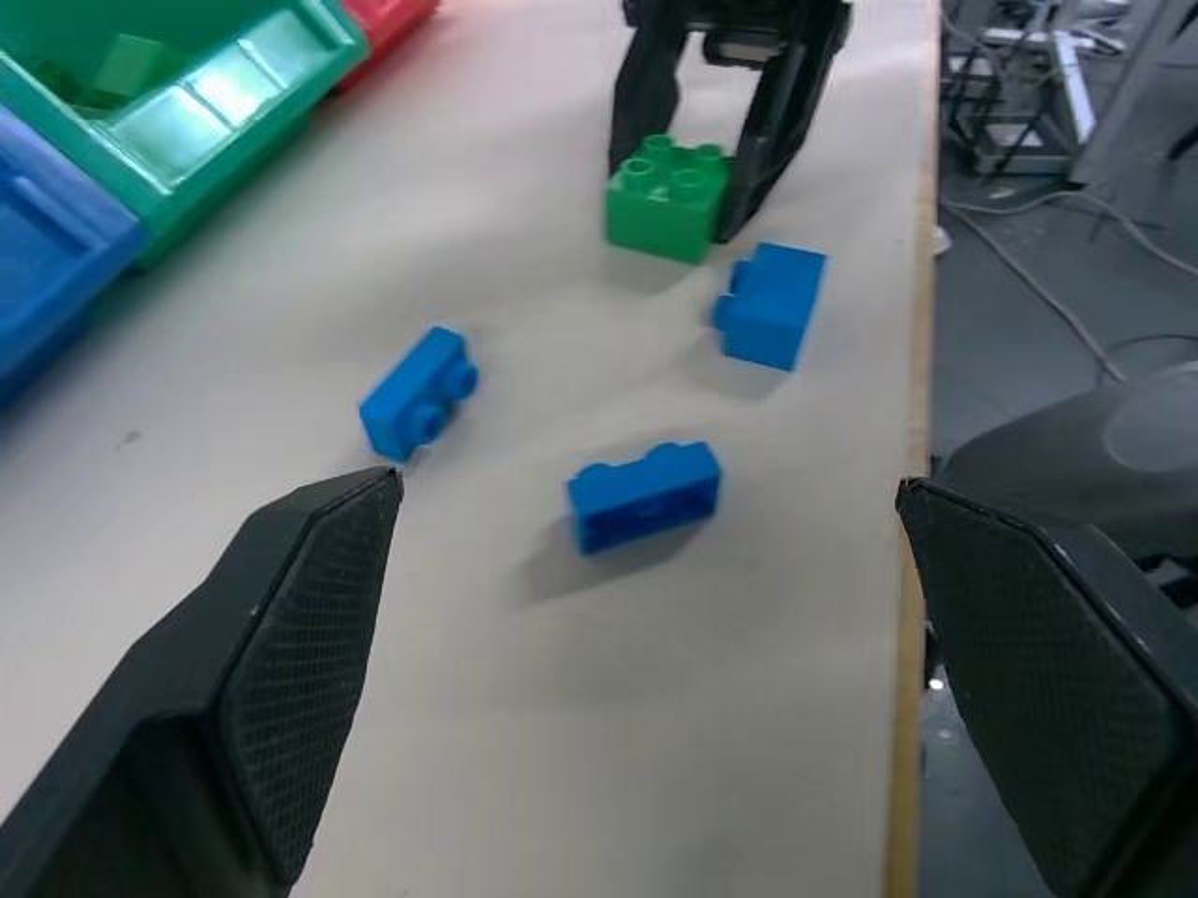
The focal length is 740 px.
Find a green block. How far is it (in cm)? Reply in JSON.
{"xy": [669, 189], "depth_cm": 21.5}
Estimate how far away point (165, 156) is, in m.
0.205
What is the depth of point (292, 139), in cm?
27.8
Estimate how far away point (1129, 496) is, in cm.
31.5
